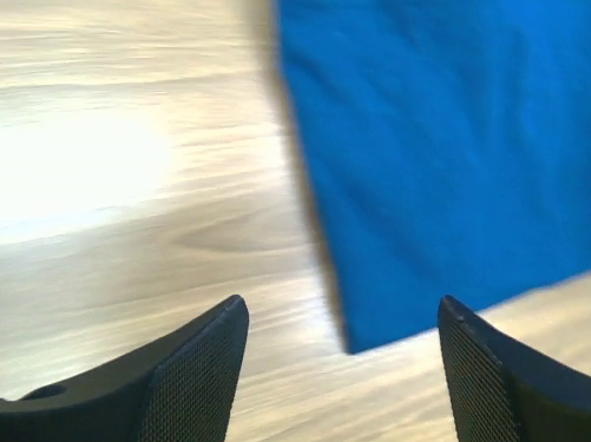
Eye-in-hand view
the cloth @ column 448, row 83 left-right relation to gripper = right
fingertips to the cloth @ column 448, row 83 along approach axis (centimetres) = 17
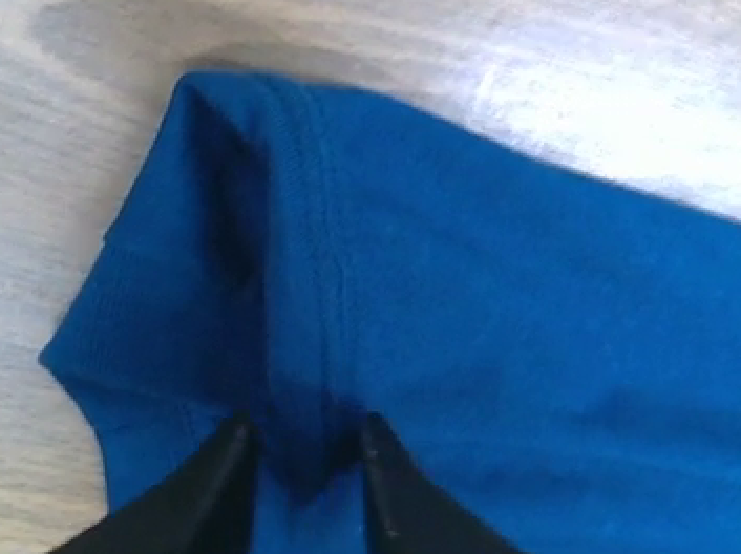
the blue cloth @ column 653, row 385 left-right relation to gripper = right
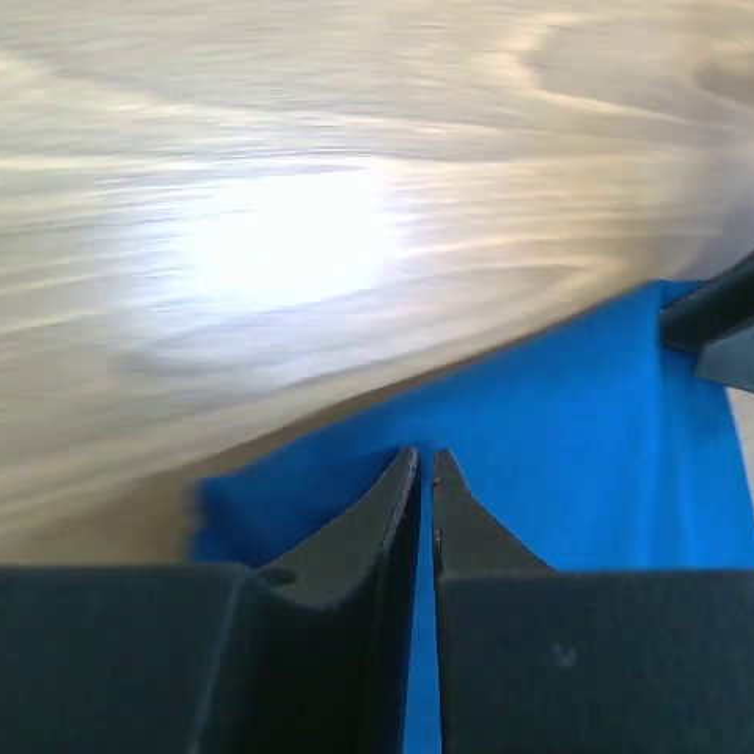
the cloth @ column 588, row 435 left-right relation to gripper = right
